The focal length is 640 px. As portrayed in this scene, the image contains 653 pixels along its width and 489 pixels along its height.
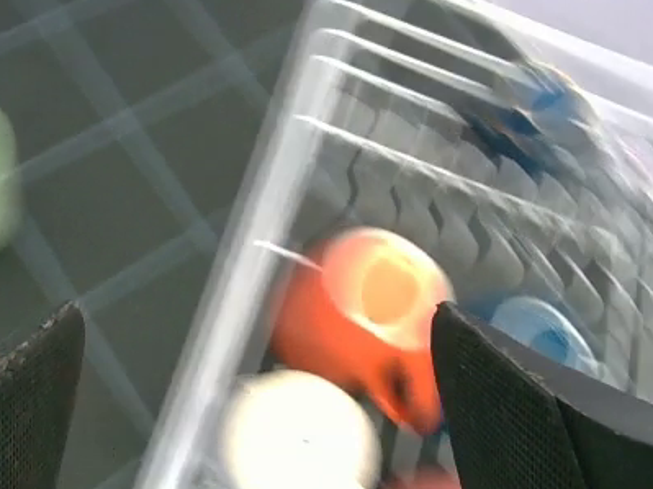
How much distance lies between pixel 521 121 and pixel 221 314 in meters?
0.242

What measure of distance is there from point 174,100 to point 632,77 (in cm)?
40.2

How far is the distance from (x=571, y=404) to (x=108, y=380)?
1.197 ft

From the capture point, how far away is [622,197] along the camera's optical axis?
0.516 meters

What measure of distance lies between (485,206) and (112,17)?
33.9cm

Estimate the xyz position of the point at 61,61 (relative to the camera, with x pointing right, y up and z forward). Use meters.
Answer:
(-0.206, 0.142, 0.481)

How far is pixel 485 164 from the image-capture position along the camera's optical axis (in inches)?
21.25

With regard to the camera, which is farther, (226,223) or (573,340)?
(226,223)

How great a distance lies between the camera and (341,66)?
1.778 feet

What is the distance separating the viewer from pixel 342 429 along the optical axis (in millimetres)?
313

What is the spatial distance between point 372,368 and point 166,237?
180mm

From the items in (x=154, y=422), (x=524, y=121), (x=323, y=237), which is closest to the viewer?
(x=154, y=422)

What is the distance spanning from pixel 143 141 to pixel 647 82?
0.436m

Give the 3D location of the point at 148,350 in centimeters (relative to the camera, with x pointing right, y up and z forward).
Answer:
(-11.9, -7.1, 41.8)

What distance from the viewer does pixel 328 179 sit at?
1.645 feet

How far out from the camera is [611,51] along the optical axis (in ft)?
1.940

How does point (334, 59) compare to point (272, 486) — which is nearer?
point (272, 486)

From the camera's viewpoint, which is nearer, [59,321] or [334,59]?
[59,321]

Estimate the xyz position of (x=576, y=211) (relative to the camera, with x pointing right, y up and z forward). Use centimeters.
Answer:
(19.4, 2.6, 51.7)

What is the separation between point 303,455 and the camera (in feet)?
1.012

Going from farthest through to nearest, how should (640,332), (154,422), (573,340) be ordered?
(640,332), (154,422), (573,340)

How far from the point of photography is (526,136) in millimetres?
450

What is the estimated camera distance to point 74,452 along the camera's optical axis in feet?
1.260
